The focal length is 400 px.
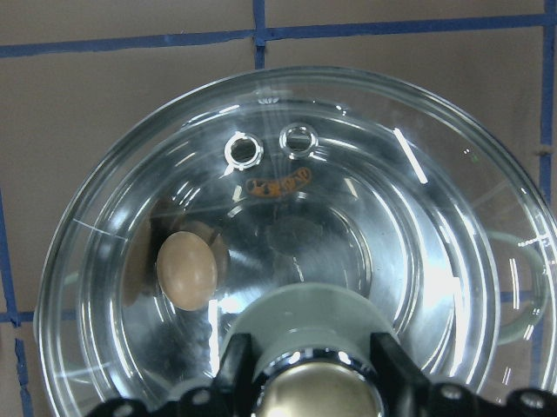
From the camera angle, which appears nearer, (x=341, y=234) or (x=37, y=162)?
(x=341, y=234)

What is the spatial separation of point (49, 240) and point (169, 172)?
0.722ft

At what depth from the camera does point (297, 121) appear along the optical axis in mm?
219

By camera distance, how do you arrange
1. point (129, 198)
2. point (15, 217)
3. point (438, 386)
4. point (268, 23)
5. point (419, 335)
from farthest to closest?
point (15, 217), point (268, 23), point (419, 335), point (129, 198), point (438, 386)

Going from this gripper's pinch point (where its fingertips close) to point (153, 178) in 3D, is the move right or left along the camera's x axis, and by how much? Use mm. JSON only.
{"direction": "left", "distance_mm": 75}

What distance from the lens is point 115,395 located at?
0.21m

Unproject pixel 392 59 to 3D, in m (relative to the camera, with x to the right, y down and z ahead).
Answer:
(0.094, -0.125, 0.338)

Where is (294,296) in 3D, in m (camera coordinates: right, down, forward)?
(0.006, 0.035, 0.160)

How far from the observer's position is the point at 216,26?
1.111 ft

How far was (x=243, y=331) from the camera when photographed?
0.15 meters

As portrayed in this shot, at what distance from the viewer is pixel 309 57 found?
0.34m

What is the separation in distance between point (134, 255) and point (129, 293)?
0.071 ft

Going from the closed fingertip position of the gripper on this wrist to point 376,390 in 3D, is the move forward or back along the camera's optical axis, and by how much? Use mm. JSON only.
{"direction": "back", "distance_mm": 32}

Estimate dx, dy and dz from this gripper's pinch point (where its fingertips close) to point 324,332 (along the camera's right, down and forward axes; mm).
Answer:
(4, -13, -16)

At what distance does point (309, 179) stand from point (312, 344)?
0.14 m

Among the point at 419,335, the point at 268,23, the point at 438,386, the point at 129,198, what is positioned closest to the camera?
the point at 438,386

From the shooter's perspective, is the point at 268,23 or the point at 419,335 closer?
the point at 419,335

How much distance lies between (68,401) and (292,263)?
0.15 m

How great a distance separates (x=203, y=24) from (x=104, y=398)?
28.5 cm

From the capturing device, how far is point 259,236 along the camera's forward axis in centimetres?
28.1

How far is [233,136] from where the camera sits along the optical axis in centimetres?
22.0

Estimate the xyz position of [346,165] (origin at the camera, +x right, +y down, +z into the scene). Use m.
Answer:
(0.041, -0.027, 0.251)

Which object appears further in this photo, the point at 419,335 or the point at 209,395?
the point at 419,335

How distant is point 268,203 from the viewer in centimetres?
27.3

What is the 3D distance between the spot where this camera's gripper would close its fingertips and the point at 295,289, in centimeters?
2.6

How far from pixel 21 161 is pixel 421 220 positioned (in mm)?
336

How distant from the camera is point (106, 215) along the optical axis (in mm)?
195
